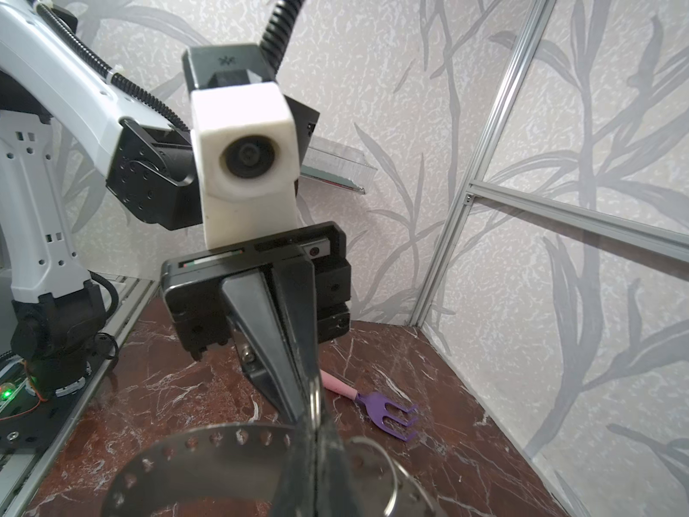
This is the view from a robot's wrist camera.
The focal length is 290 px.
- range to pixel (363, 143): 70.2 cm
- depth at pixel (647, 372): 46.5 cm
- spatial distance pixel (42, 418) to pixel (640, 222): 87.9 cm
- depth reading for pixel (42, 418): 32.3 cm
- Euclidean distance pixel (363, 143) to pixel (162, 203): 57.2 cm
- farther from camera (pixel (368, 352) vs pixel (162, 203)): pixel (368, 352)
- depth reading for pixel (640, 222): 49.9 cm
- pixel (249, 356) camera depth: 14.7 cm
